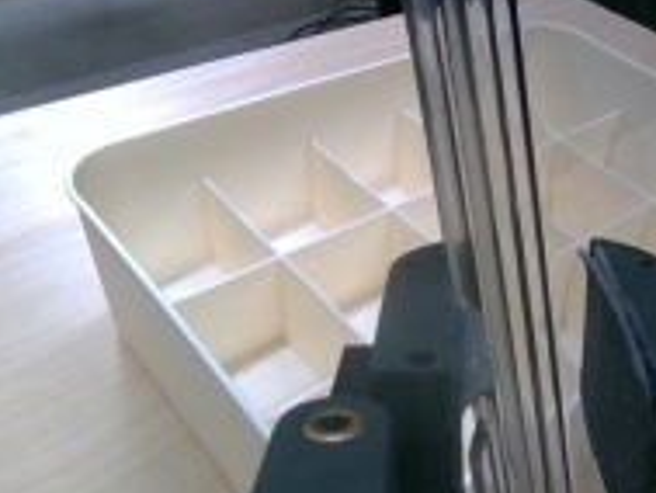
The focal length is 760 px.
What's the z-distance of pixel (404,46) from the camera?
(A) 57cm
(B) 115cm
=> A
the depth at pixel (71,74)?
(A) 177cm
(B) 117cm
=> A
What's the range from the camera to pixel (321,435)?
(A) 5cm
(B) 7cm
(C) 10cm
(D) 4cm
=> B
Judge whether pixel (255,446) lies more than 55cm away from the camera.
(A) No
(B) Yes
=> A
